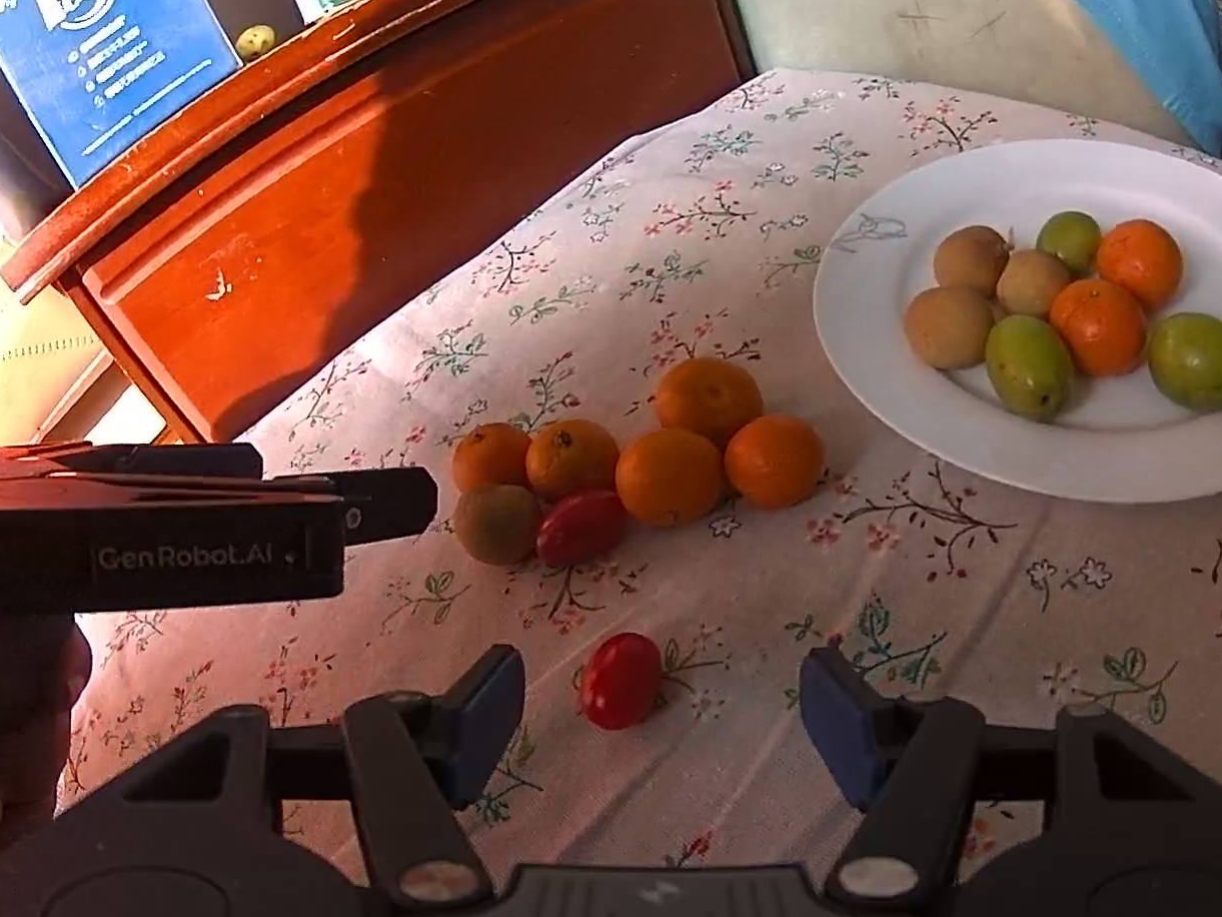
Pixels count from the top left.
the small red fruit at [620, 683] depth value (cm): 18.4
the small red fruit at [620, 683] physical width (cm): 2.0
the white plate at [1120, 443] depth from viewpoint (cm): 18.4
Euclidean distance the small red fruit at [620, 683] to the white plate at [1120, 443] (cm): 15.5
